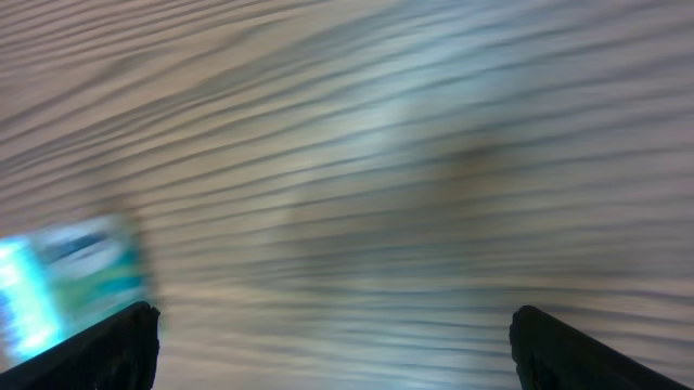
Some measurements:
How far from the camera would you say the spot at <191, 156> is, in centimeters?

roughly 17.5 cm

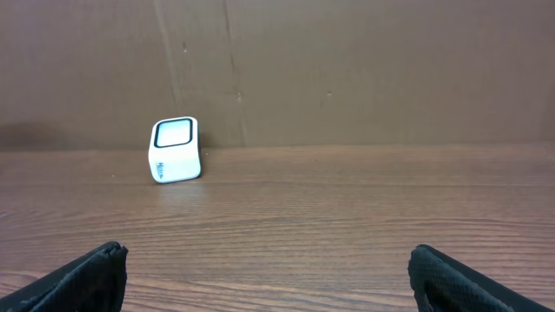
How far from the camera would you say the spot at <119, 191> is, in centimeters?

roughly 51.3 cm

